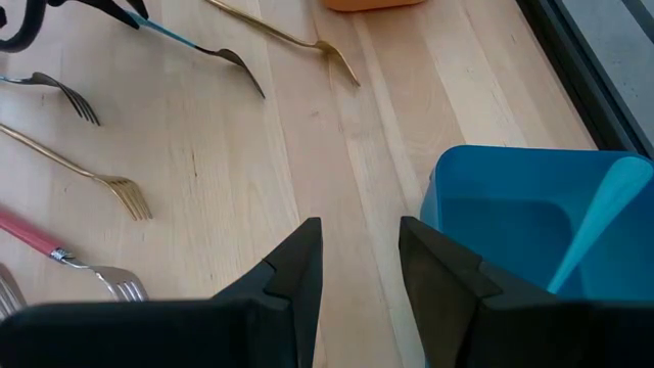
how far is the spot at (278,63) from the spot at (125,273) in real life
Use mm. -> approximately 207 millimeters
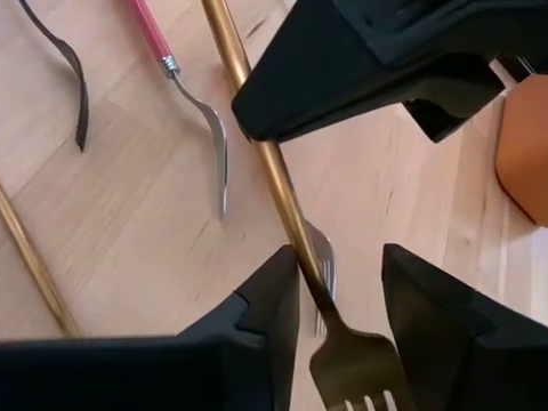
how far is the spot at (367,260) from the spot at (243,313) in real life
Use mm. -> approximately 220 millimeters
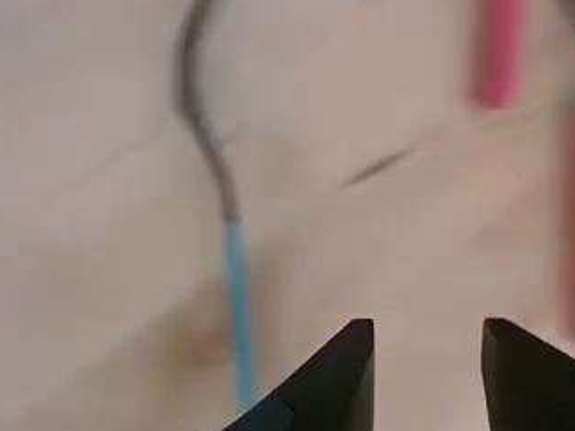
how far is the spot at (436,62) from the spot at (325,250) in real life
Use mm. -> approximately 80 millimeters
